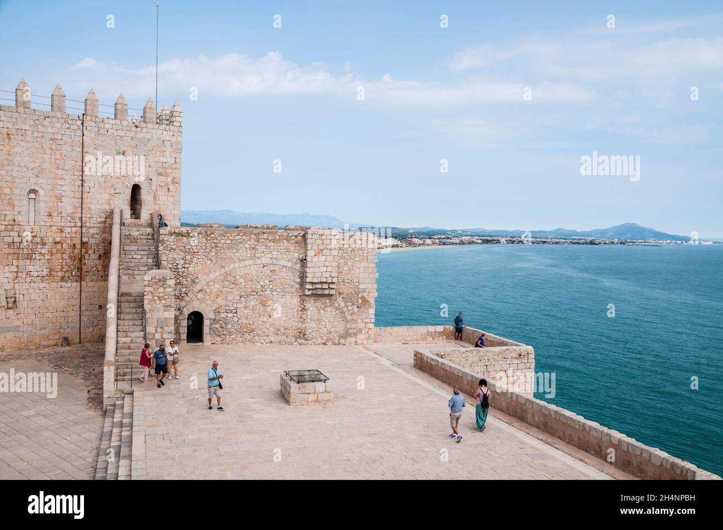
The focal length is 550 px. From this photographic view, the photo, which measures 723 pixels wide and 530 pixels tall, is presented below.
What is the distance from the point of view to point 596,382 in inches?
1444

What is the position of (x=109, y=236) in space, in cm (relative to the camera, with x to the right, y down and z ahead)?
(-1072, -121, 2331)

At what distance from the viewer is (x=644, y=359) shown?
43312 mm

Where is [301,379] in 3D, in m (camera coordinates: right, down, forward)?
(-1.67, 3.20, 15.27)

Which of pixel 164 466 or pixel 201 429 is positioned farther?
pixel 201 429

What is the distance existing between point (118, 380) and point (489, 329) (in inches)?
1736

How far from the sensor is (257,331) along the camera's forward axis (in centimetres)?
2194

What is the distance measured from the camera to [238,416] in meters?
13.7

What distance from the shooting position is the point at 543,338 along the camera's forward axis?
165 feet

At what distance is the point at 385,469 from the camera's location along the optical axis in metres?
10.9

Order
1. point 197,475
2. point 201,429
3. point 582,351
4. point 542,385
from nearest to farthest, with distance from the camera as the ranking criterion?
point 197,475 → point 201,429 → point 542,385 → point 582,351

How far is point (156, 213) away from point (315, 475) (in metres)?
16.8

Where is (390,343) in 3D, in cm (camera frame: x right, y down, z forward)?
(125, 344, 2386)

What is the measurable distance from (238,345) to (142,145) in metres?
9.81

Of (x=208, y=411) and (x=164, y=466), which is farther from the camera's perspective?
(x=208, y=411)

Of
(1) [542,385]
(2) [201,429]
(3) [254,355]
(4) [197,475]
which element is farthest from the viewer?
(1) [542,385]

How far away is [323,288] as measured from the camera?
2230 cm

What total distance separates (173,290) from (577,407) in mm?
24846

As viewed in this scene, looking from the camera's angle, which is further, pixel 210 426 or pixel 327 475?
pixel 210 426

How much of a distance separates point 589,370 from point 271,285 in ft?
91.6

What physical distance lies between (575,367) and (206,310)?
29.7 metres

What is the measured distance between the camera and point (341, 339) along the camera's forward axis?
2303 centimetres

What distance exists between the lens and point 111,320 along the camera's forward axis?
675 inches
